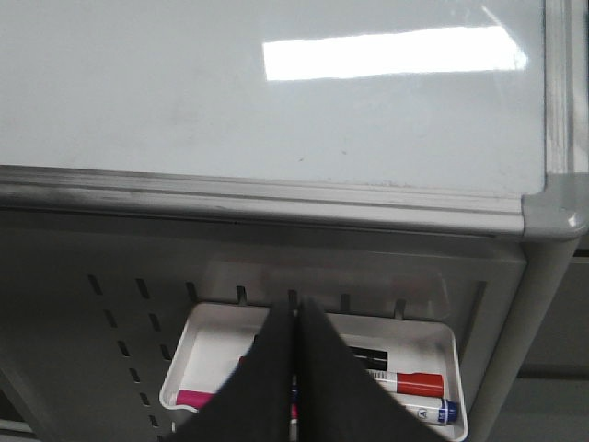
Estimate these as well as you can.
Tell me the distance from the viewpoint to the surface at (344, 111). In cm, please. I'd estimate 23.4 centimetres.
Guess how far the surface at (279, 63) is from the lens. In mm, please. Around 242 millimetres.
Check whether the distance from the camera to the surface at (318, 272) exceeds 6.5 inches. yes
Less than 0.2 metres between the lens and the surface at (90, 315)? no
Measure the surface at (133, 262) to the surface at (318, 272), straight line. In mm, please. 143 millimetres or so.
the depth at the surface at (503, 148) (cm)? Around 22.2 centimetres.
